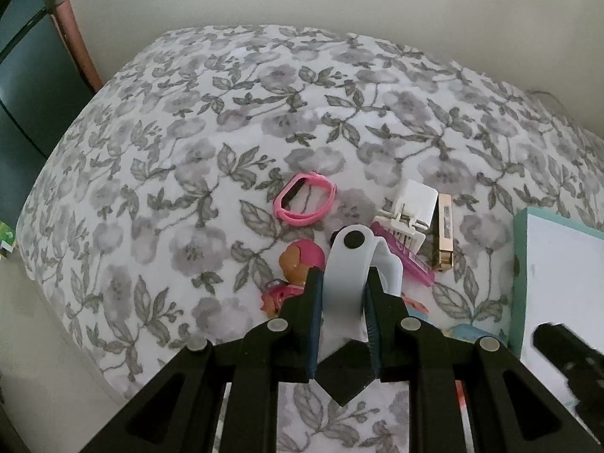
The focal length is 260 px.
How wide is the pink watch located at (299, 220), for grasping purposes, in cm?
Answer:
About 5.0 centimeters, judging by the image.
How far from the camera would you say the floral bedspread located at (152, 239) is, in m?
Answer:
Somewhere near 0.243 meters.
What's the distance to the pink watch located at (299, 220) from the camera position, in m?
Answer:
I'd estimate 0.246 meters.
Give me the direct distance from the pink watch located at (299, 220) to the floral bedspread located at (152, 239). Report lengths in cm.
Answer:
Around 17.7 centimeters.
